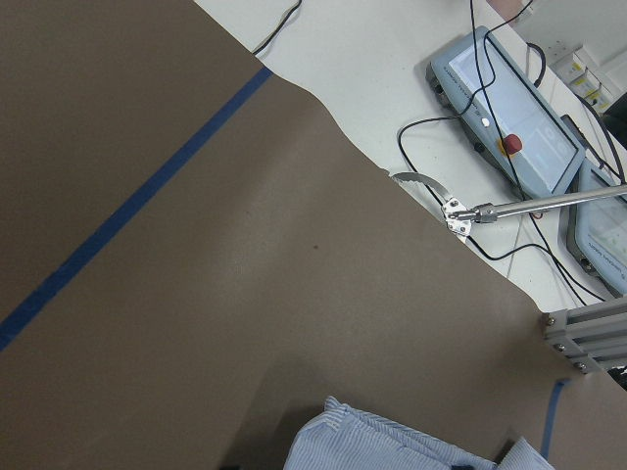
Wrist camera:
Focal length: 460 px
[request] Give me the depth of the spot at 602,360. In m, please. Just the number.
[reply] 0.44
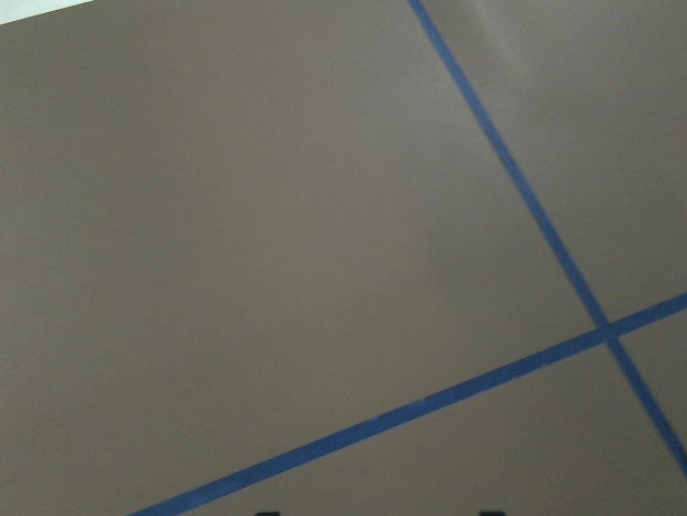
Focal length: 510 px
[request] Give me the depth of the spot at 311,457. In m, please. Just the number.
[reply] 0.30
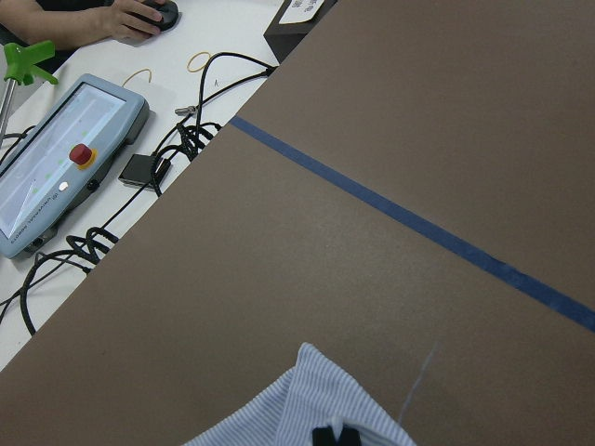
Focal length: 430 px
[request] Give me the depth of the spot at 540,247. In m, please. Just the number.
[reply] 0.24
